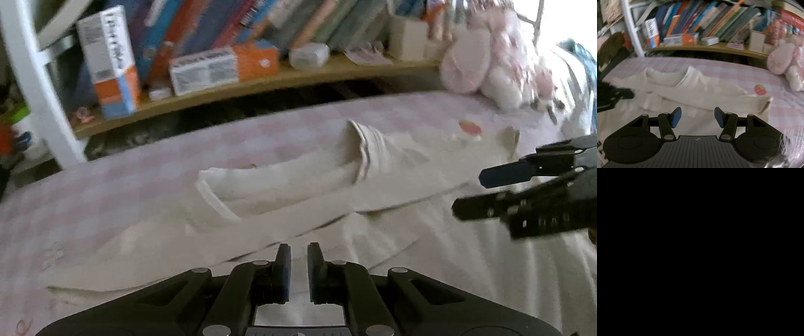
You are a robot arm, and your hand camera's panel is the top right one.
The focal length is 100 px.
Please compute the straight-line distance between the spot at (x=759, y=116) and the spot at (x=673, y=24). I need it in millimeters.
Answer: ~452 millimeters
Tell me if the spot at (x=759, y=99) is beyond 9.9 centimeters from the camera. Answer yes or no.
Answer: yes
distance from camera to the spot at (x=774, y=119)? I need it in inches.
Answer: ~5.9 inches
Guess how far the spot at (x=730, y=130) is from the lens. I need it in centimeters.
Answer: ~6.2 centimeters
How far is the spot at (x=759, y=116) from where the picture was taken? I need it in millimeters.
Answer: ~157 millimeters
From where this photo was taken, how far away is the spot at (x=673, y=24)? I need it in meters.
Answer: ~0.361 meters
